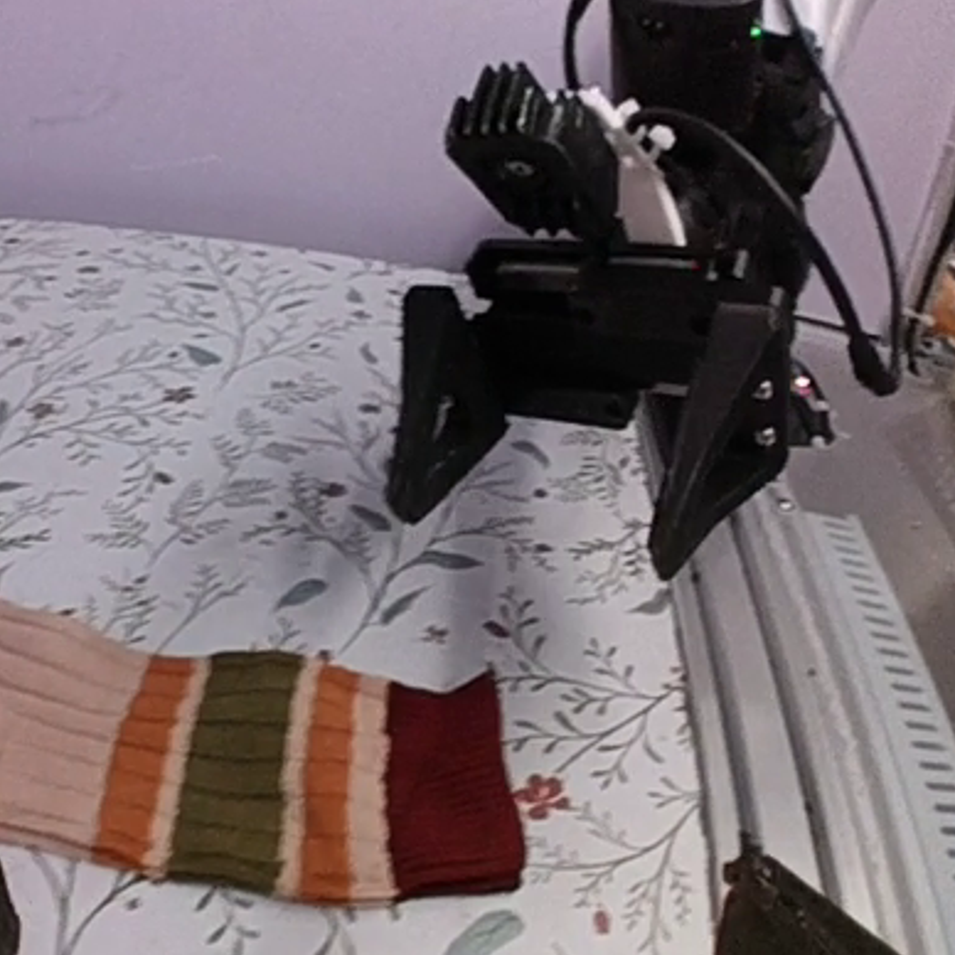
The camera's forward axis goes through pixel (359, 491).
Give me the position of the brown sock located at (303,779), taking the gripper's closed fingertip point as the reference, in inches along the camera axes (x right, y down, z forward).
[-0.7, 1.4, 5.8]
